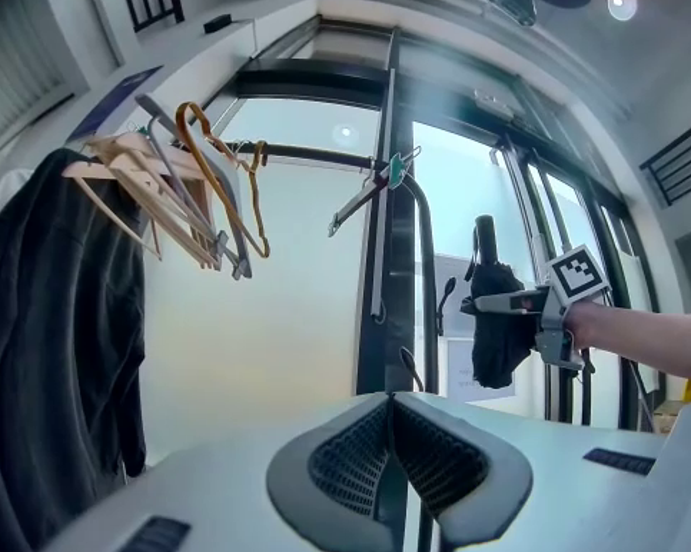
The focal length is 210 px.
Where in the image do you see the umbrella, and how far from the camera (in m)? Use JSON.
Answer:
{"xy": [498, 316], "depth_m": 0.262}

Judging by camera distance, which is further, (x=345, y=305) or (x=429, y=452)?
(x=345, y=305)

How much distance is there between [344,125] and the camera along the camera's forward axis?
39.75 inches

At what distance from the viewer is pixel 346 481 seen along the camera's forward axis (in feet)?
0.21

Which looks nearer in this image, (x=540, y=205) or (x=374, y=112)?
(x=540, y=205)

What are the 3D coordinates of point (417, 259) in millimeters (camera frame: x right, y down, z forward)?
(245, -59, 716)

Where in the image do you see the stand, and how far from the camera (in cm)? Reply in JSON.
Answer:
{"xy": [425, 258], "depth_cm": 37.9}

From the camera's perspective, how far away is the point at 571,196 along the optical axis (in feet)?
3.21

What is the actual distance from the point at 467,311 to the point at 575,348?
17.3 cm

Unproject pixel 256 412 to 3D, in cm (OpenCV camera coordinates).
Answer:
(-26.2, 37.6, 53.8)

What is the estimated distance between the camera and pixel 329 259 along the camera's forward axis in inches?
27.80

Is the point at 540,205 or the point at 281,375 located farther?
the point at 540,205

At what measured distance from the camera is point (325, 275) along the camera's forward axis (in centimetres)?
68.6

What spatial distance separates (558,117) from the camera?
1.43m

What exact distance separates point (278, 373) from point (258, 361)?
0.07m

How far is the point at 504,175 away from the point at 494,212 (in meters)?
0.34

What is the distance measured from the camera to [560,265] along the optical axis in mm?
194

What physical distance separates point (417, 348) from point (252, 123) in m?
1.31

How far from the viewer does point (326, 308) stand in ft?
2.13
